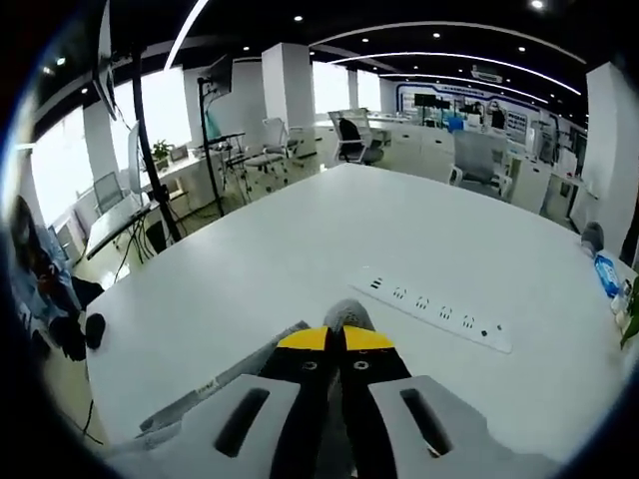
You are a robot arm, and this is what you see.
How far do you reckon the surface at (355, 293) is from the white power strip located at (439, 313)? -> about 140 millimeters
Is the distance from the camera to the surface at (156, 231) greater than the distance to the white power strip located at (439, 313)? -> yep
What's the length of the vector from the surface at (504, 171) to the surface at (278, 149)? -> about 2921 millimeters
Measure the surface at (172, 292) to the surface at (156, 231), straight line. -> about 1861 millimeters
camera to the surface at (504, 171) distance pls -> about 1548 millimeters
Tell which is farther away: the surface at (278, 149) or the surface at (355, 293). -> the surface at (278, 149)
